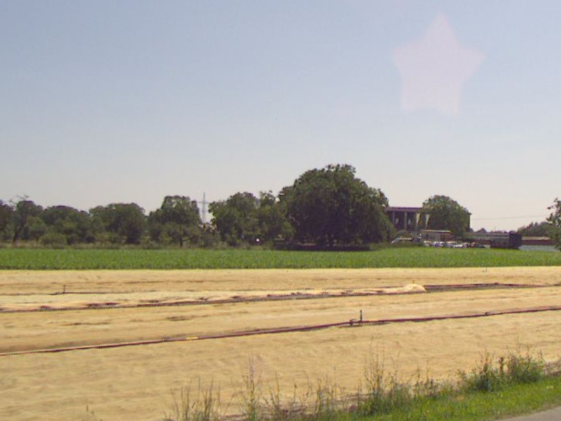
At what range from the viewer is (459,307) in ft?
90.5

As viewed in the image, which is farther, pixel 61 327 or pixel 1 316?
pixel 1 316

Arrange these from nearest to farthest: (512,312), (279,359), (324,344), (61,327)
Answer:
(279,359), (324,344), (61,327), (512,312)

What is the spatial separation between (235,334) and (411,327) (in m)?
4.74

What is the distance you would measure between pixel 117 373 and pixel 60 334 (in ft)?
20.6

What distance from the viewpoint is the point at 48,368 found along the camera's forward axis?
15238 mm

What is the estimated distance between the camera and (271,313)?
26.0 m

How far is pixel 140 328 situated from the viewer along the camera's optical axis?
21.9 m

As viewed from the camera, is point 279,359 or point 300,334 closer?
point 279,359

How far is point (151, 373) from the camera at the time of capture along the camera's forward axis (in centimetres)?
1454

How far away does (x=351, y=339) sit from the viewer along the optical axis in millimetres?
19087

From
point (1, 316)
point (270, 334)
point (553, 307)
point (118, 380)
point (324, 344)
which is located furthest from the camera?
point (553, 307)

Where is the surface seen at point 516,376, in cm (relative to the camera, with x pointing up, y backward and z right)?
(-231, -1199, 342)

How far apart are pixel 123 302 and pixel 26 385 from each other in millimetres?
18377

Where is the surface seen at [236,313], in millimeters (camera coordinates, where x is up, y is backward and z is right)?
(-3104, -25893, -1346)

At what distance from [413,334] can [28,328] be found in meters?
9.77

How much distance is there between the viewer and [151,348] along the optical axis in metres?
17.6

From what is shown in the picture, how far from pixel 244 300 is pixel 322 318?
903cm

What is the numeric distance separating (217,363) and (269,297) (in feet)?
58.9

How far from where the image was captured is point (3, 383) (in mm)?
13106

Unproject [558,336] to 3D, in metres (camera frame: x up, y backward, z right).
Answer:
(-2.78, -18.95, 6.40)

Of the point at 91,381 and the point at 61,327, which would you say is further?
the point at 61,327

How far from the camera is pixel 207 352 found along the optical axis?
1739 cm
